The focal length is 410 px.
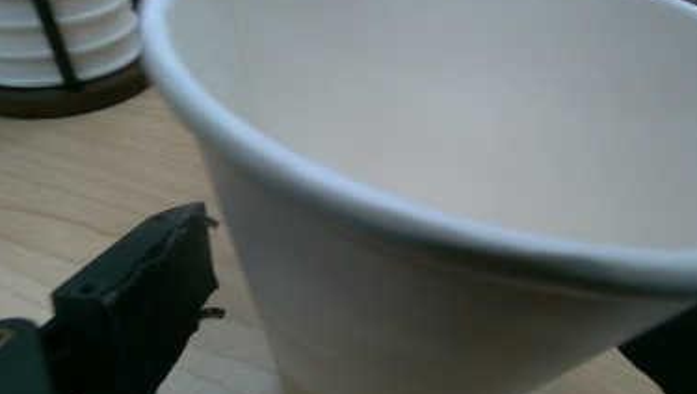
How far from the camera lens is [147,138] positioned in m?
0.202

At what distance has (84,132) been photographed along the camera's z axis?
20.1 cm

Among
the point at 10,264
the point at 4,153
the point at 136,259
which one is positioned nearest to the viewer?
the point at 136,259

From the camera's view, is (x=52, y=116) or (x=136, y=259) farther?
(x=52, y=116)

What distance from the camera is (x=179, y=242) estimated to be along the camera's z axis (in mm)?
73

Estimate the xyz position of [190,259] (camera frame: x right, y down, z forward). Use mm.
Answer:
(-29, 12, 76)

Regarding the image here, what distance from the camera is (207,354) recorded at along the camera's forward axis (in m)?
0.128

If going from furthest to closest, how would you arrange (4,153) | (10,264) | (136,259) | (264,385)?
(4,153), (10,264), (264,385), (136,259)

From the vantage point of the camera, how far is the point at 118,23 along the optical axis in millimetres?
212

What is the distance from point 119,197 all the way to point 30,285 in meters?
0.046

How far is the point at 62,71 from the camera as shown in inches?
7.78

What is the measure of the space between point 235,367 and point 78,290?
0.262 feet

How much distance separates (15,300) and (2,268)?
1.6cm

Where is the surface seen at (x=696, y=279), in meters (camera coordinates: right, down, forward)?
(0.030, 0.007, 0.034)

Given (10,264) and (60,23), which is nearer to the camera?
(10,264)

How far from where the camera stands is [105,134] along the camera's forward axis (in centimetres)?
20.1

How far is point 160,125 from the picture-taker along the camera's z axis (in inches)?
8.28

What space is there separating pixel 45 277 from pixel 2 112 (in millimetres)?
111

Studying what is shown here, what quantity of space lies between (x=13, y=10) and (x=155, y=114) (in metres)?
0.068

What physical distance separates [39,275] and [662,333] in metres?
0.177

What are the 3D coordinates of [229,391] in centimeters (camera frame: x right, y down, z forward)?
(-3.5, 5.8, 12.0)

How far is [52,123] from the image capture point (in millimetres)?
204

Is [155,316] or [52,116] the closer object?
[155,316]
